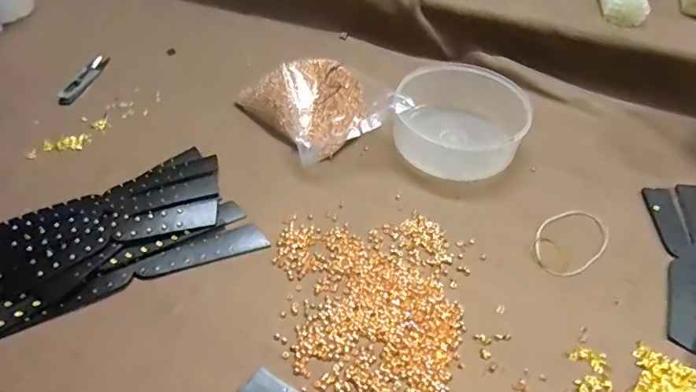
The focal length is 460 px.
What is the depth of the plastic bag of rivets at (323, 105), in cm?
52.5
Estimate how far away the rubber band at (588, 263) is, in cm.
42.9
